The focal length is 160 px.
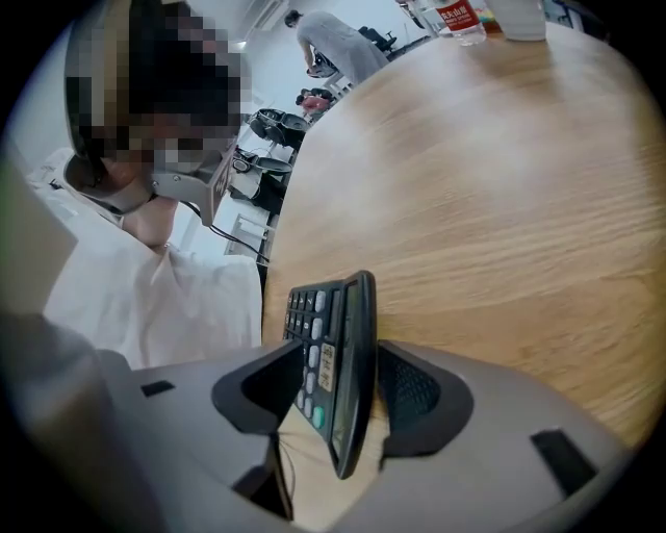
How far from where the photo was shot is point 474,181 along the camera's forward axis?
0.08 meters

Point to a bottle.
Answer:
(460, 17)

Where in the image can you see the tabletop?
(500, 187)
